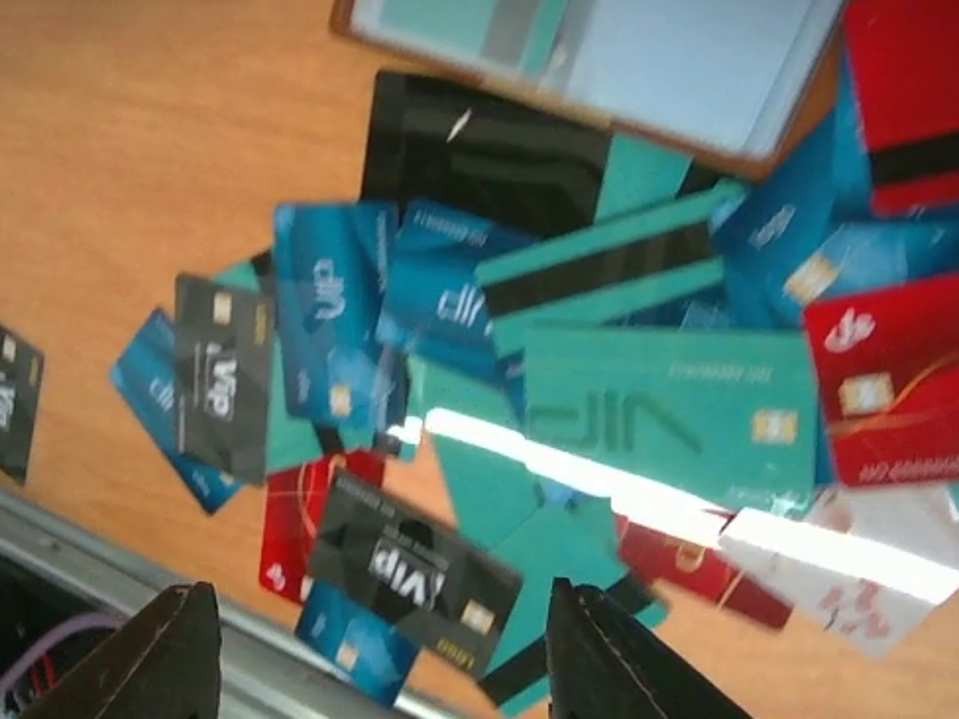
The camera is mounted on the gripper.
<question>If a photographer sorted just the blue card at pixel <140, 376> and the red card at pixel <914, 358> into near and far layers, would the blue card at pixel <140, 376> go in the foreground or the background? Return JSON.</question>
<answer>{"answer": "the background"}</answer>
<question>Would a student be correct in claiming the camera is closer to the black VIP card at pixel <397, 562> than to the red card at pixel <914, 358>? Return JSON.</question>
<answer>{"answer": "no"}</answer>
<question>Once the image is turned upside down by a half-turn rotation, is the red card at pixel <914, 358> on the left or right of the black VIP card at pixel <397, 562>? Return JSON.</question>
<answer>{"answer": "left"}</answer>
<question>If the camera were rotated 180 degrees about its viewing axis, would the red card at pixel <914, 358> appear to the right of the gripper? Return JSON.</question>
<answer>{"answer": "no"}</answer>
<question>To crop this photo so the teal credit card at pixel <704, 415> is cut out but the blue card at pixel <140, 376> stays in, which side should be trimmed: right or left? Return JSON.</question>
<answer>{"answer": "right"}</answer>
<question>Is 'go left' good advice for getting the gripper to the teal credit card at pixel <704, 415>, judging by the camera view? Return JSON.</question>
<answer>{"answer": "no"}</answer>
